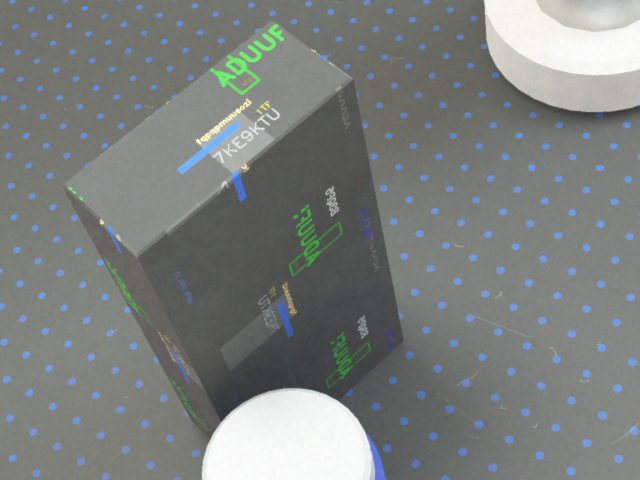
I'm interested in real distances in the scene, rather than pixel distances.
* **distance from the spot at pixel <94, 183> to the spot at pixel <121, 316>:** 0.191 m
* **more distant of the spot at pixel <269, 264> / the spot at pixel <618, 72>:** the spot at pixel <618, 72>
* **estimated depth of the spot at pixel <512, 22>:** 0.583 m
